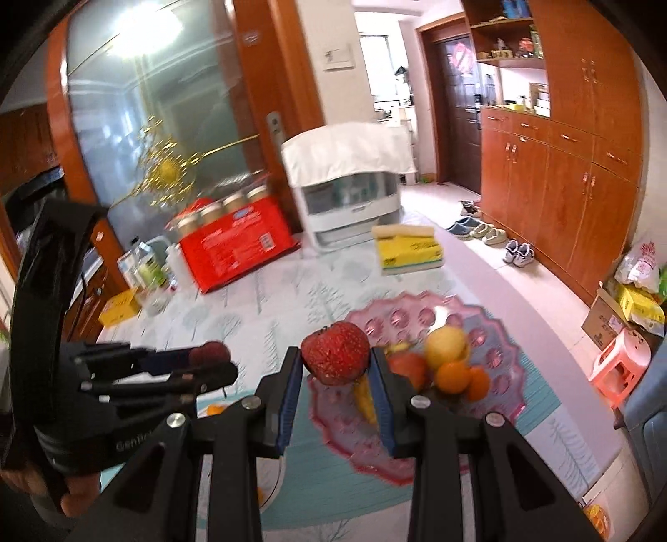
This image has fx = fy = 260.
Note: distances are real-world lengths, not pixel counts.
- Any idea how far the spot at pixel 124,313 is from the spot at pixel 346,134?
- 82.1 centimeters
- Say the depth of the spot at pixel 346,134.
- 50.0 centimeters
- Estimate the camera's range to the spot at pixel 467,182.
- 264.2 centimeters
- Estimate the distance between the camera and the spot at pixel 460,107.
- 211.2 centimeters
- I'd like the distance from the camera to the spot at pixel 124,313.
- 60.3 centimeters
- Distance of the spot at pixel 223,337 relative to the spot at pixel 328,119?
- 62.3 centimeters
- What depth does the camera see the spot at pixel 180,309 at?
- 59.3 centimeters
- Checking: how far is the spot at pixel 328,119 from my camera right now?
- 60.4 centimeters
